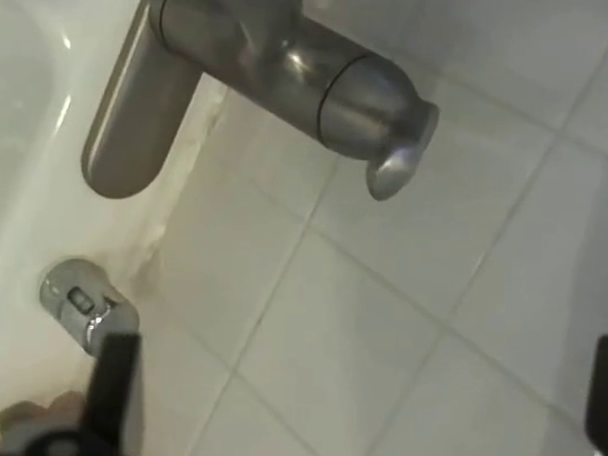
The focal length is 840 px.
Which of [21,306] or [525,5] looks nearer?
[525,5]

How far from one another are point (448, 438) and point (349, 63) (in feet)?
0.655

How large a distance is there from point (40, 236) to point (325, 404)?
0.695 ft

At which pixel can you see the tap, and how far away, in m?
[258,55], 0.394 m

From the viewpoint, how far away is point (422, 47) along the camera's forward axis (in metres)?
0.476

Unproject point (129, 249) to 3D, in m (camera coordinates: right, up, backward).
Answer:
(-0.125, -0.015, -0.590)

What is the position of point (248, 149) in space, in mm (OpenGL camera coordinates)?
(-38, 52, -558)

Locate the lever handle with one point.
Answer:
(400, 159)

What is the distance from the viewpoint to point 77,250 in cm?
55.9

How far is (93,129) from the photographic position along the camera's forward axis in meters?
0.517

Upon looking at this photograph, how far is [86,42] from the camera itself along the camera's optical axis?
48.9cm

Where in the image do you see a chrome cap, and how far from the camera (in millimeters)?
(86, 301), 525 millimeters

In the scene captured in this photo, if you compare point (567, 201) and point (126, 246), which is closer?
point (567, 201)

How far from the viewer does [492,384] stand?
0.433 m

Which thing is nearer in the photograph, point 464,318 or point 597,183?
point 597,183

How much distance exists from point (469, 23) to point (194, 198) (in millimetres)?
223

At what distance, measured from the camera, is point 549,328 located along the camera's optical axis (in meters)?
0.416

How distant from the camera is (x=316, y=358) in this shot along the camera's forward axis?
1.659 ft

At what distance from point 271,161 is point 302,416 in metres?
0.163

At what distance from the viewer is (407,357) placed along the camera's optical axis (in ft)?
1.529
